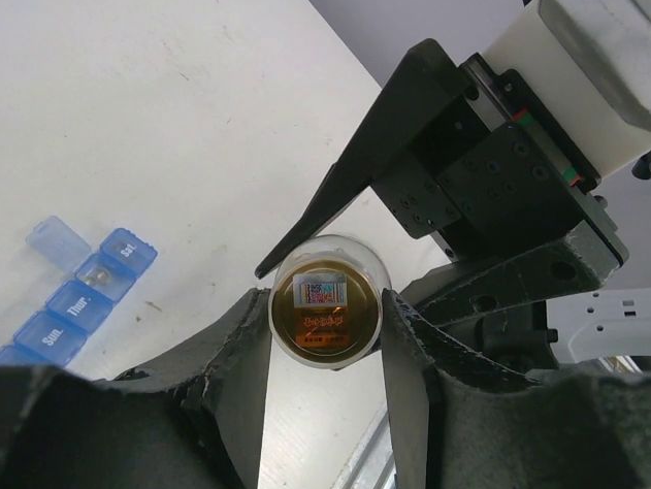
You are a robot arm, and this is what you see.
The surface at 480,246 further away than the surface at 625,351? no
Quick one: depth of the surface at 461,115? approximately 155 millimeters
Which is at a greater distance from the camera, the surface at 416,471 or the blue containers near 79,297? the blue containers near 79,297
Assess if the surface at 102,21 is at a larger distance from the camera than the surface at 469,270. yes
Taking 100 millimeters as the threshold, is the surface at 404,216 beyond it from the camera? yes
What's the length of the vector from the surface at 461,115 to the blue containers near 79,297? approximately 293 millimeters
